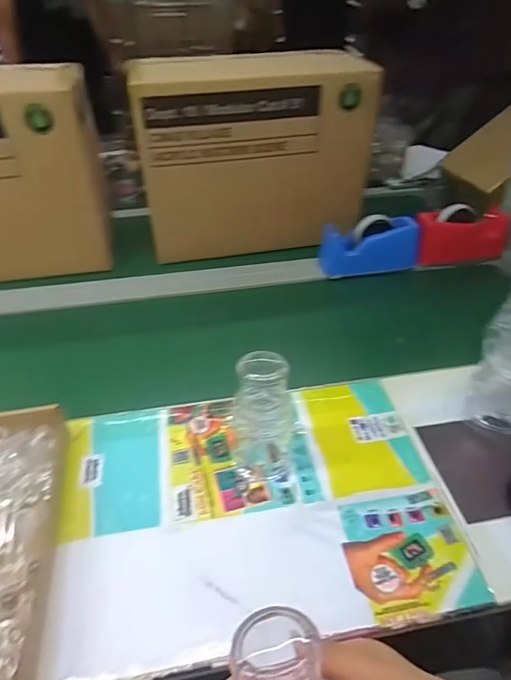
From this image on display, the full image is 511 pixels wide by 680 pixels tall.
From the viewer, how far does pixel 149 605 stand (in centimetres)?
47.9

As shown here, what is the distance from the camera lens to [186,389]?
1.010m

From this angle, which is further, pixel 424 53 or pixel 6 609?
pixel 424 53

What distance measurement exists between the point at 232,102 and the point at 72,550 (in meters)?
0.753

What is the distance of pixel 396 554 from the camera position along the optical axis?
51.5 cm

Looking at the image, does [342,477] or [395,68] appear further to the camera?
[395,68]

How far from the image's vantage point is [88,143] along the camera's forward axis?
86.7 centimetres

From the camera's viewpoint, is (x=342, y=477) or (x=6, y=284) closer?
(x=342, y=477)

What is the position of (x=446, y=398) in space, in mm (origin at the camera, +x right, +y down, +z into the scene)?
(285, 87, 677)

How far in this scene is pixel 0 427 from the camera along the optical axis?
23.77 inches

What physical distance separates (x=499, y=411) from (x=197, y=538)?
443mm

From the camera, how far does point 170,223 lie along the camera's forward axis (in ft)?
3.084

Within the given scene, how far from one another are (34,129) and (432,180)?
998mm

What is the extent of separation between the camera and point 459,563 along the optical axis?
503mm

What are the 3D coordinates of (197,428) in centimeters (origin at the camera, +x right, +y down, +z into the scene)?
(-8.2, 12.7, 64.8)

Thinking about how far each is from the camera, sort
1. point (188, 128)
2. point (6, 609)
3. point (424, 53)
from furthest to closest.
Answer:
point (424, 53)
point (188, 128)
point (6, 609)

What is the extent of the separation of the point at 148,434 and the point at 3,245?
1.795ft

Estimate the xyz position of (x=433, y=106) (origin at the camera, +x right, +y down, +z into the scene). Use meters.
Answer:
(0.689, -0.908, 1.762)

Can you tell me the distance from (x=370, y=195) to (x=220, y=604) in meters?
1.194

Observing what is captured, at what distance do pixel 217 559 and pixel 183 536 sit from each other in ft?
0.161

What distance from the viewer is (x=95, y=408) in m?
0.993

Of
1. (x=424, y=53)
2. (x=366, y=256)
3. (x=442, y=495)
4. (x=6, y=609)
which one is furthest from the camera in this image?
(x=424, y=53)

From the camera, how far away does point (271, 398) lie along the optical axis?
0.519m
